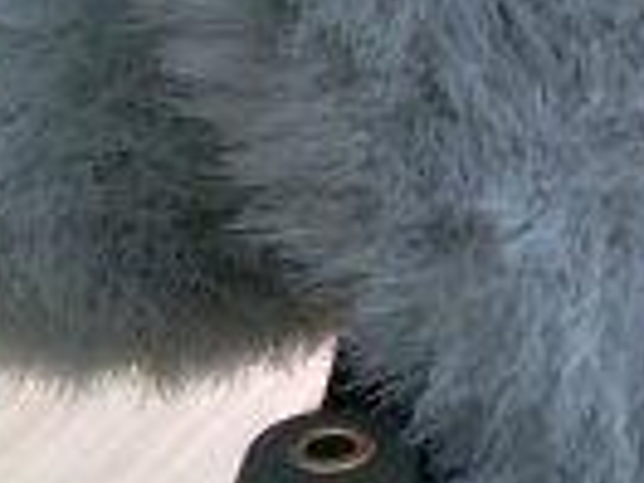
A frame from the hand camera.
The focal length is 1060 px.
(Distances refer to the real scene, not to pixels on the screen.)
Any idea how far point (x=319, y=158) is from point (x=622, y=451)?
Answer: The segment joining point (x=319, y=158) and point (x=622, y=451) has a length of 28 mm.
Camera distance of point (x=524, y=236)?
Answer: The estimated depth of point (x=524, y=236) from the camera is 68 mm.
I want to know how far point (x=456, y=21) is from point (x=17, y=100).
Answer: Going straight from point (x=456, y=21) to point (x=17, y=100) covers 39 mm.
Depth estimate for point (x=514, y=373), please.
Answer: The image puts point (x=514, y=373) at a depth of 70 mm.
